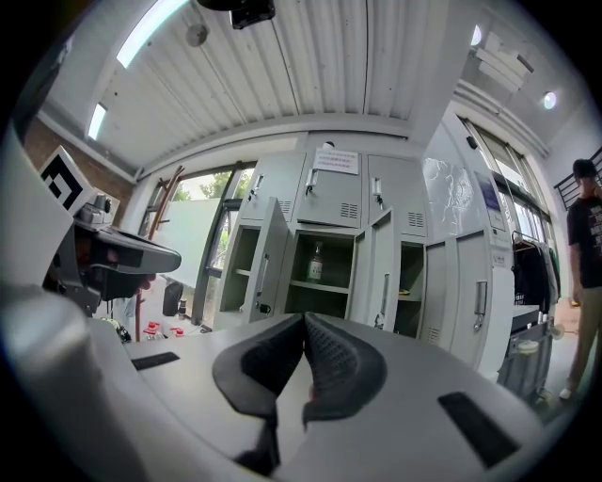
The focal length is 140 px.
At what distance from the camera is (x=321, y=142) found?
137.4 cm

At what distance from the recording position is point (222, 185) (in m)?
1.914

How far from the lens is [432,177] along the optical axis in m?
0.584

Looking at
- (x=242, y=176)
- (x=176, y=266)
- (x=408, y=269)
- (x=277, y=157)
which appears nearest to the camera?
(x=176, y=266)

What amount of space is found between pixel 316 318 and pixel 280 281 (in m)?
0.478

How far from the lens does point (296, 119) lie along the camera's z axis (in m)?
1.363

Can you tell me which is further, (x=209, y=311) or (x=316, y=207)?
(x=209, y=311)

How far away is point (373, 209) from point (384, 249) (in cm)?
28.9

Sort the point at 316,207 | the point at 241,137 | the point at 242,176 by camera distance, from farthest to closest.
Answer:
the point at 242,176 → the point at 241,137 → the point at 316,207

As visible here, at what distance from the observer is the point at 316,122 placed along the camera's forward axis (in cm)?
130.0

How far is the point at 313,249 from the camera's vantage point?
705 mm

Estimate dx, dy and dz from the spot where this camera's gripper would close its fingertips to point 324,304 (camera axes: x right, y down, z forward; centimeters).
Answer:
(13.1, 33.0, 73.8)

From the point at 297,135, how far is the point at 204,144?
148.3 centimetres

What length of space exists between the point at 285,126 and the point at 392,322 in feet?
6.361

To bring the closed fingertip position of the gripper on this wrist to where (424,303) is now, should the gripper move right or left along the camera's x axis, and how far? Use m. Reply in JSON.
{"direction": "right", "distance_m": 0.459}

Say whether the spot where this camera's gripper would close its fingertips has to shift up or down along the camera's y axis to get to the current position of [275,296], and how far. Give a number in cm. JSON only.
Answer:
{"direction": "down", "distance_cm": 14.8}

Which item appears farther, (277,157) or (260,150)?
(260,150)

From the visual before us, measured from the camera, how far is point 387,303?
25.6 centimetres

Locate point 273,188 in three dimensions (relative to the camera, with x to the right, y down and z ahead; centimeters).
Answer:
(-16.0, -27.4, 68.4)

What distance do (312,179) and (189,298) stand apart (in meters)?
2.166

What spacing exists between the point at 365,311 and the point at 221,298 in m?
0.589

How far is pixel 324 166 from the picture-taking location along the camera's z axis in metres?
0.633

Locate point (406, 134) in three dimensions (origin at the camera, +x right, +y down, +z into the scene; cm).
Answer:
(112.8, -120.8, 114.9)

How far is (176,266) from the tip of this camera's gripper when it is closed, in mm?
164

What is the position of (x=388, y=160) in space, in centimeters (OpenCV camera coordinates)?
(42.6, -42.5, 61.4)

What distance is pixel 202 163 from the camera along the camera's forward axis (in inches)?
76.12

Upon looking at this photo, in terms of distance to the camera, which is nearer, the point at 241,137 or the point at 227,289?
the point at 227,289
